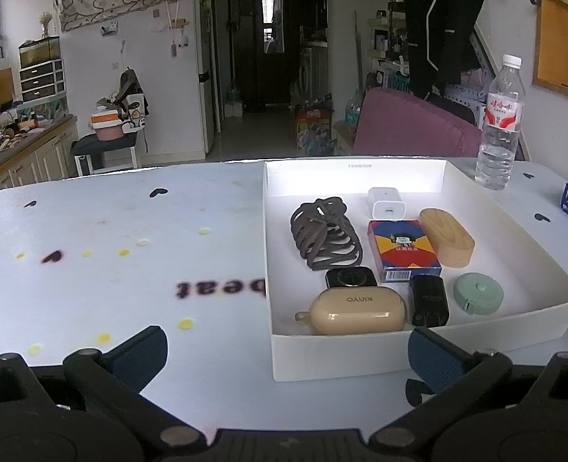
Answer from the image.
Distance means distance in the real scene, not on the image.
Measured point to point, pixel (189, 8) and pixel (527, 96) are 2430 mm apart.
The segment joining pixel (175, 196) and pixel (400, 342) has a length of 404 mm.
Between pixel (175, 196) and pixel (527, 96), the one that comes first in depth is pixel (175, 196).
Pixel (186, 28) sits 2357 mm from the camera.
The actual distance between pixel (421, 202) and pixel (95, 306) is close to 431 mm.
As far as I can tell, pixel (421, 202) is 491 mm from the camera.
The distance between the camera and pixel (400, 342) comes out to 229 mm.
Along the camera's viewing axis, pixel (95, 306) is 318 mm out.
